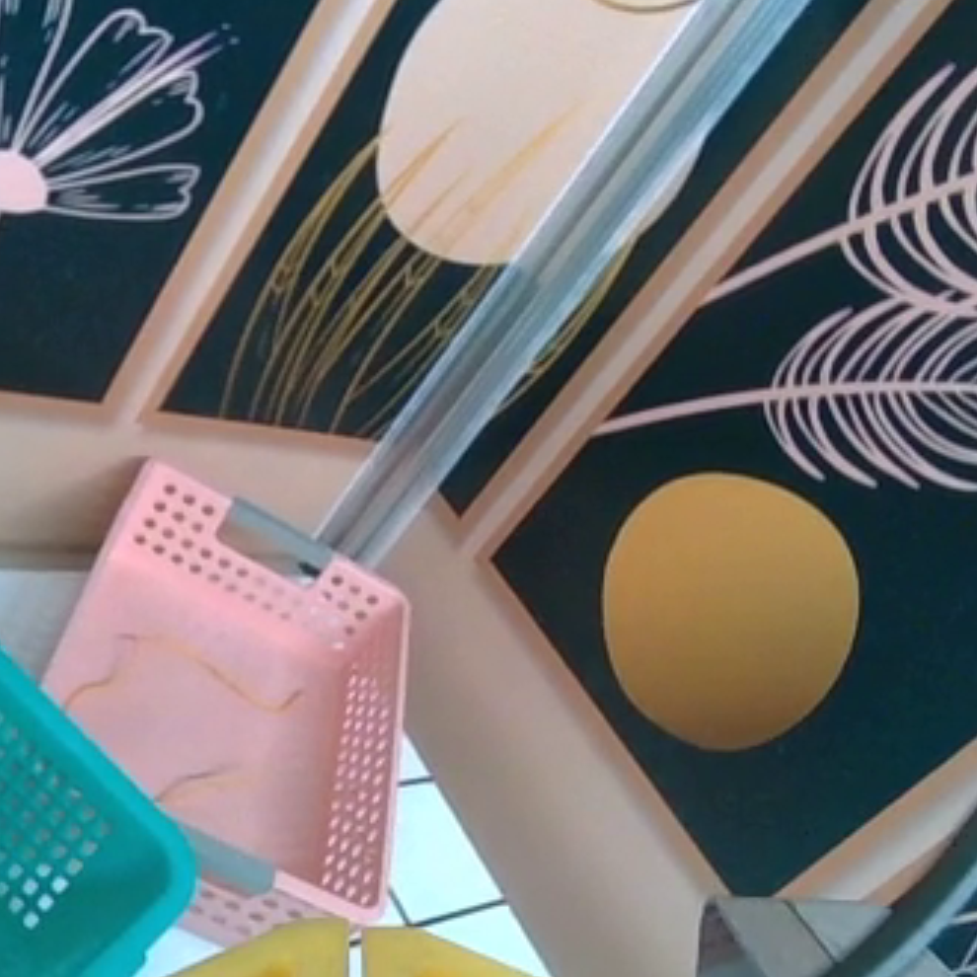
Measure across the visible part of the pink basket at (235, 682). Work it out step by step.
Actual span ~ 22.8 cm
Edge pixels: (62, 643), (391, 798)
Span in the image = sqrt((391 - 62)**2 + (798 - 643)**2) = 364 px
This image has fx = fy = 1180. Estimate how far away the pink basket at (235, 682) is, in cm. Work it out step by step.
Depth = focal length * actual span / span in the image = 1180 * 22.8 / 364 = 73.9 cm
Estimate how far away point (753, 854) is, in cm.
73.0
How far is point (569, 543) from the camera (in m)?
0.838
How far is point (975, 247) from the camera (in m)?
0.641
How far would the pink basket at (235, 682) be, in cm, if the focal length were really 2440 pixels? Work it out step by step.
Depth = focal length * actual span / span in the image = 2440 * 22.8 / 364 = 152.8 cm
